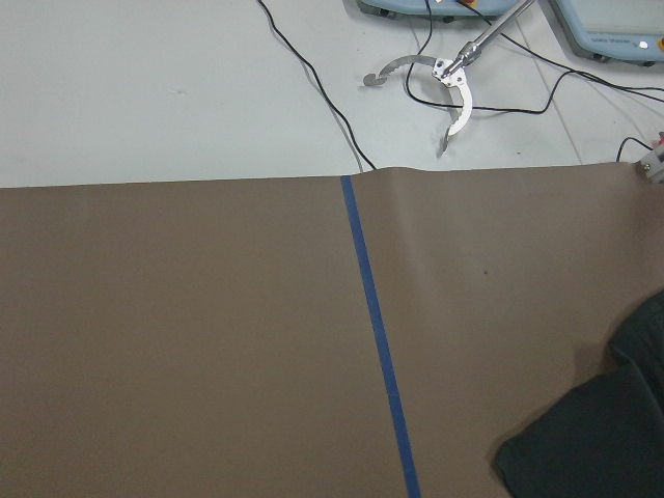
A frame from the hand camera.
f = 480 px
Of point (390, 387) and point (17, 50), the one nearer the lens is point (390, 387).
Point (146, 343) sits 375 millimeters from the camera.
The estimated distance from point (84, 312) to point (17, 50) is 426 millimeters.
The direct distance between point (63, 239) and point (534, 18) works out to 816 millimeters.
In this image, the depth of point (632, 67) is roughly 826 millimeters.
